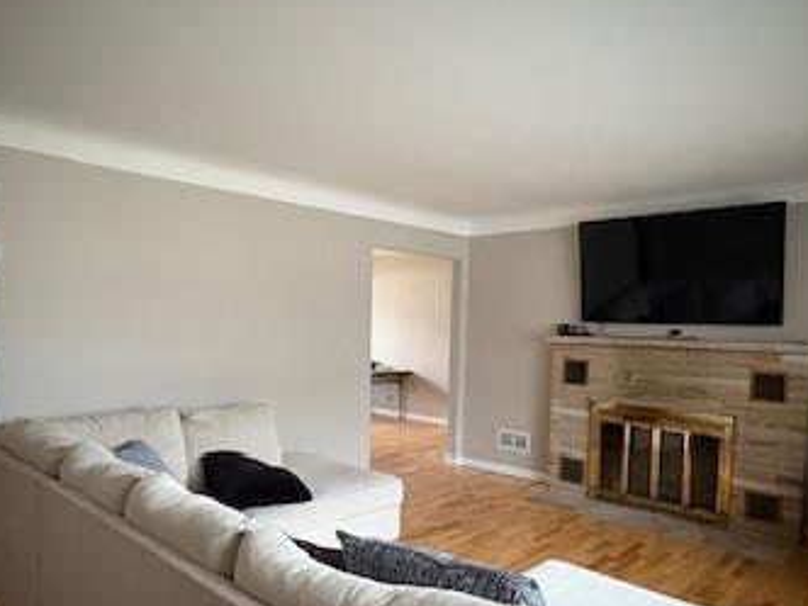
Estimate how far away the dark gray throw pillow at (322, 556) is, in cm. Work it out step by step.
Edges: (292, 540), (345, 562)
Actual size: about 15.8 cm
Size in pixels = sqrt((345 - 292)^2 + (562 - 540)^2) = 57 px
Focal length: about 610 px
Distance from the camera = focal length * actual size / size in pixels = 610 * 15.8 / 57 = 169.1 cm
